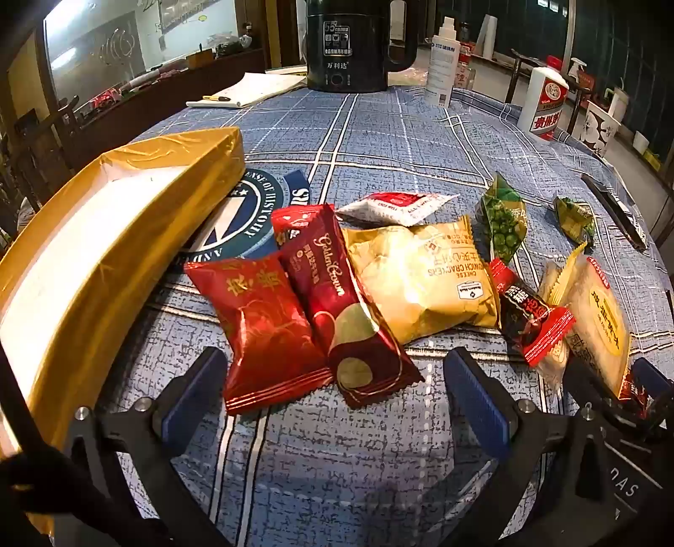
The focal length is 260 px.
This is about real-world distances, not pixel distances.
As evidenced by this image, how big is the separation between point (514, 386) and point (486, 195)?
106mm

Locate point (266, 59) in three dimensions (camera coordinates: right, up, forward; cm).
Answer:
(-41.0, 132.4, 111.8)

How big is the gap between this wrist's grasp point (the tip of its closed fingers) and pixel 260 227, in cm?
8.7

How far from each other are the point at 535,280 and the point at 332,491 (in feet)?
0.549

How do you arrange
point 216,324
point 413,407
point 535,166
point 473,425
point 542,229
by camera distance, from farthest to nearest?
point 535,166
point 542,229
point 216,324
point 413,407
point 473,425

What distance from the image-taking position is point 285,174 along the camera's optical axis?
0.641ft

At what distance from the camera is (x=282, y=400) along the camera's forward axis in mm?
92

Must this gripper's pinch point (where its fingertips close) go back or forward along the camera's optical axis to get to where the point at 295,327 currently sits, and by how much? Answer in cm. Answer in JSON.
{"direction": "back", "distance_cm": 3.6}

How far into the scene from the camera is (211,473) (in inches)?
3.01

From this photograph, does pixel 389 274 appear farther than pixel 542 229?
No

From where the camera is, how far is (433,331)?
106 millimetres

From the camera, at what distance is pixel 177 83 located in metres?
0.820

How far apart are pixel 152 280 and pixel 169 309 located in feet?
0.072

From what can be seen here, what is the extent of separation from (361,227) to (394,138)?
154mm

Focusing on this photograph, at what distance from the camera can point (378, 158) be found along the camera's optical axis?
0.211 m

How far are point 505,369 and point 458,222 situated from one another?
7.8cm

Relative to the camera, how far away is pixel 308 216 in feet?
0.439

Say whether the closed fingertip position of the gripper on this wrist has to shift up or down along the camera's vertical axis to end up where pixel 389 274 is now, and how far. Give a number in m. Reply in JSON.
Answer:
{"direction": "up", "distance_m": 0.036}

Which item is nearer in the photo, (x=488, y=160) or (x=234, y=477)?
(x=234, y=477)

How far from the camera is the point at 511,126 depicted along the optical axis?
32.1cm

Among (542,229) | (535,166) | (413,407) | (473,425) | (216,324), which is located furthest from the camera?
(535,166)

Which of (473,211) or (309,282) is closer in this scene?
(309,282)

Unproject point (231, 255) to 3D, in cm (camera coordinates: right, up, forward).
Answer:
(-6.1, 1.3, 14.5)

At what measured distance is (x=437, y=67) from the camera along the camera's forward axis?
0.273m

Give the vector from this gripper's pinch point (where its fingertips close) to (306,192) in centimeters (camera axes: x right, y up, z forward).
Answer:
(-2.0, 9.7, 5.0)

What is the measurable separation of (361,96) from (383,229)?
0.359 metres

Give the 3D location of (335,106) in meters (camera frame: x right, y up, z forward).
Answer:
(0.001, 0.240, 0.308)
